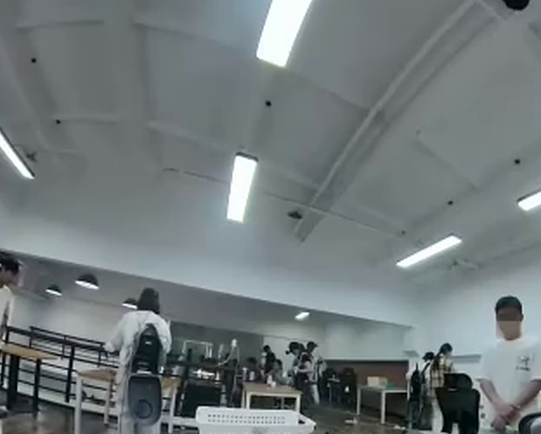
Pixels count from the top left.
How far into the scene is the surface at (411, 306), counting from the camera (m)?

Approximately 4.87 metres.

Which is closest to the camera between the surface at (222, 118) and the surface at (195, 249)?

The surface at (222, 118).

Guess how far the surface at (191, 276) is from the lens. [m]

Approximately 4.38 metres.

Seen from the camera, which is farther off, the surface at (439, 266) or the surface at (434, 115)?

The surface at (439, 266).

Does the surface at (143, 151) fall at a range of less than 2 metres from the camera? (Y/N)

N.

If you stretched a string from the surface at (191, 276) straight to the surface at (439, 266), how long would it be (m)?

Approximately 4.56 metres.

